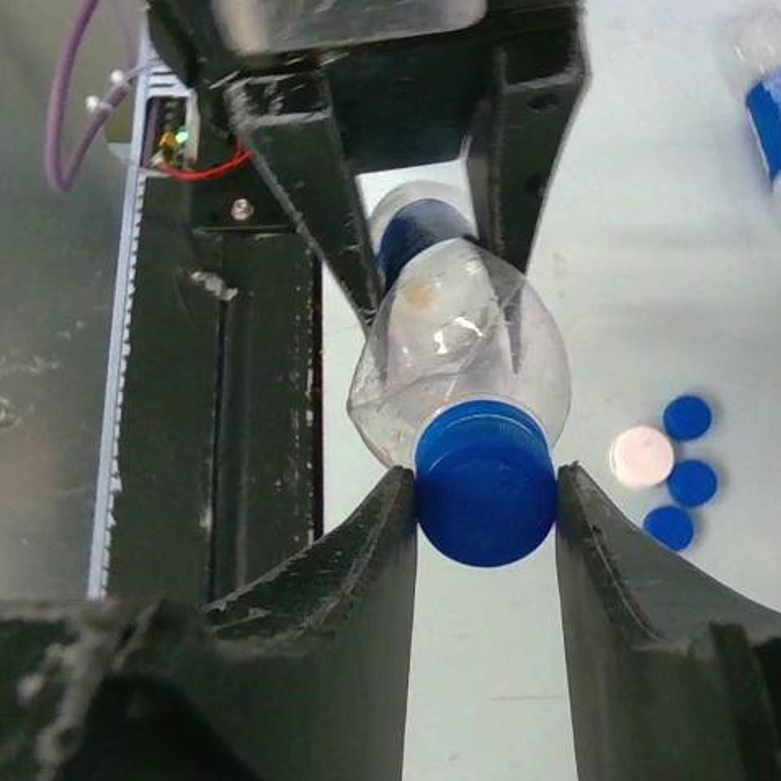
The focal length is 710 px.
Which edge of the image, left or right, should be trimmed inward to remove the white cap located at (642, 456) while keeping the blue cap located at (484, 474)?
Right
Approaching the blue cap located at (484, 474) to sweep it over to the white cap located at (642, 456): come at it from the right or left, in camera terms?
Left
